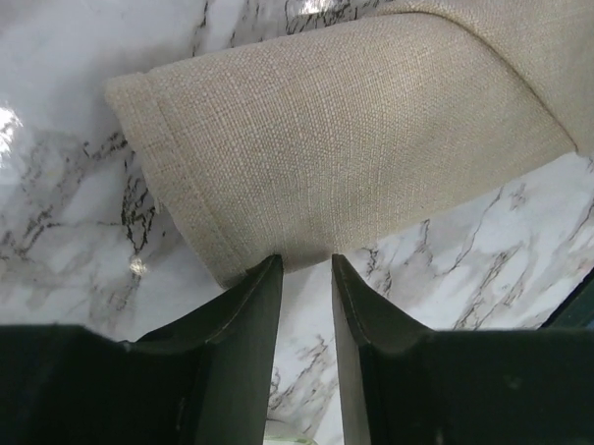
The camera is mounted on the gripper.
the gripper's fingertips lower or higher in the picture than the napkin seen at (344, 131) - Lower.
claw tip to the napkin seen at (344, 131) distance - 2 inches.
